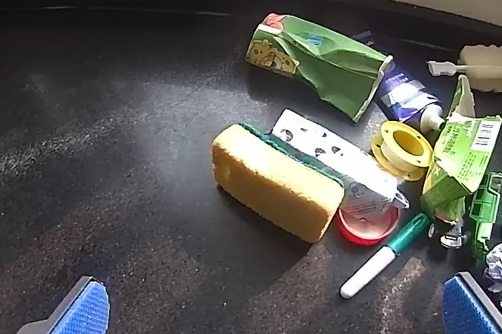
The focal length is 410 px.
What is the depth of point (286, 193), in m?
0.290
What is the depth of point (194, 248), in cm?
33.0
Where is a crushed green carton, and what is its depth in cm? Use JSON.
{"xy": [342, 67], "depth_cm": 36.9}
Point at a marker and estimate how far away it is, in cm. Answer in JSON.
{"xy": [420, 222], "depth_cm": 33.4}
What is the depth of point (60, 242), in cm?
32.5
